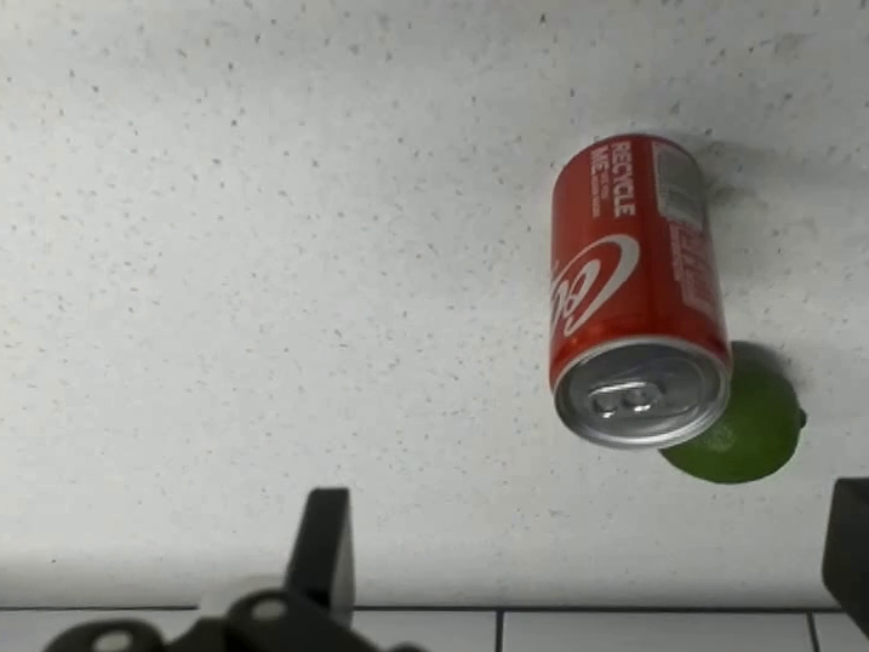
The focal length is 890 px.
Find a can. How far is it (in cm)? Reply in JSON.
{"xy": [638, 327], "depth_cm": 26.1}
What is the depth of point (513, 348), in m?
0.42
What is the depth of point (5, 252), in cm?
39.8
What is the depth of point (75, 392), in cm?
47.5
